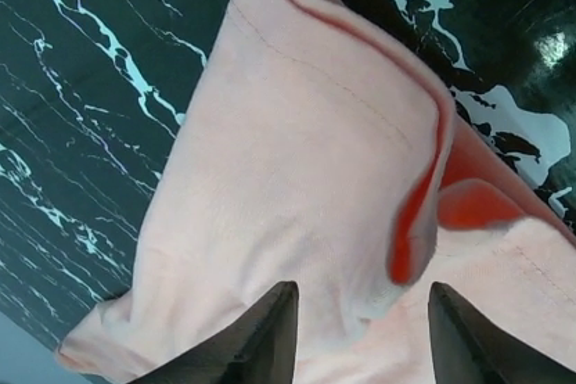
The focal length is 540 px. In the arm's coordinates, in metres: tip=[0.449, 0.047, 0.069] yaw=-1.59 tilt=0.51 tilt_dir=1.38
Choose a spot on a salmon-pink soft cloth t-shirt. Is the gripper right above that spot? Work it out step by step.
Salmon-pink soft cloth t-shirt: at (327, 169)
Going straight down, the gripper lands at: (447, 171)
Error right in the image ≈ -0.046 m
Error up in the image ≈ -0.013 m
Image right, in the arm's axes = (cos(yaw), sin(yaw)) = (cos(-1.59), sin(-1.59)) = (-0.019, -1.000)
Image up, in the arm's axes = (-sin(yaw), cos(yaw)) = (1.000, -0.019)
Move = error right × image right + error up × image up = -0.046 × (-0.019, -1.000) + (-0.013) × (1.000, -0.019) = (-0.012, 0.046) m
Target = tip + move = (0.449, 0.047) + (-0.012, 0.046) = (0.437, 0.093) m
Distance to move = √((-0.012)² + 0.046²) = 0.048 m
Lined up (within 0.02 m)? 0.048 ≥ 0.02, so no
